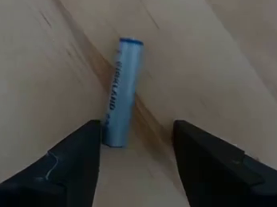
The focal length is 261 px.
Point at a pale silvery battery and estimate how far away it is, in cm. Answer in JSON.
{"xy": [121, 91], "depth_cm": 10.0}
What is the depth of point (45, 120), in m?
0.11
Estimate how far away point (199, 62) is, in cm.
10.4
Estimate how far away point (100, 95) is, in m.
0.11
